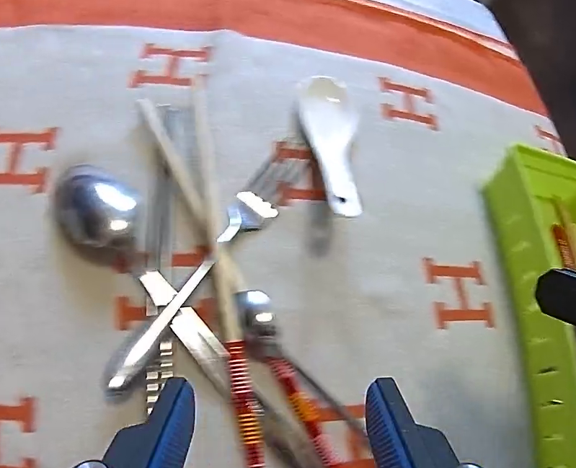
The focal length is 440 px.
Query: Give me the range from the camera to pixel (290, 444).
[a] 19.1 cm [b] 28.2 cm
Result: [a] 19.1 cm
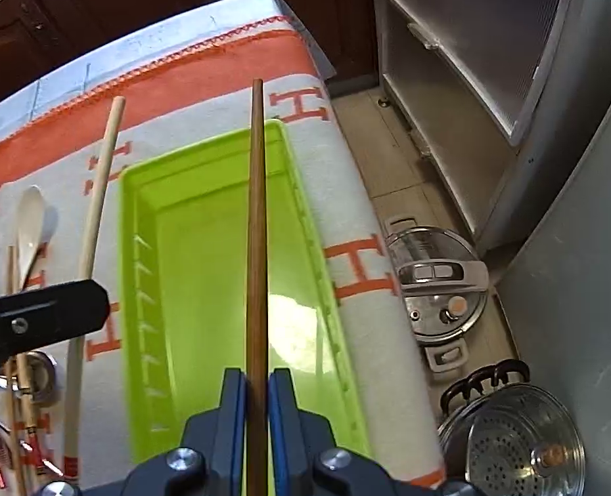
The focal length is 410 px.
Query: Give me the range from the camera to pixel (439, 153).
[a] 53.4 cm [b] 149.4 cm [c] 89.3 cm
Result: [c] 89.3 cm
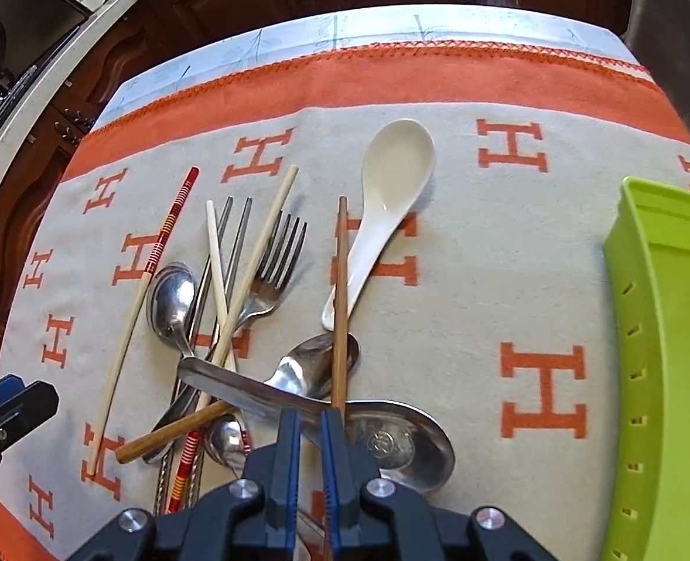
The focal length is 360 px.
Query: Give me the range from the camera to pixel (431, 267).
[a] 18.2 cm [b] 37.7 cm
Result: [a] 18.2 cm
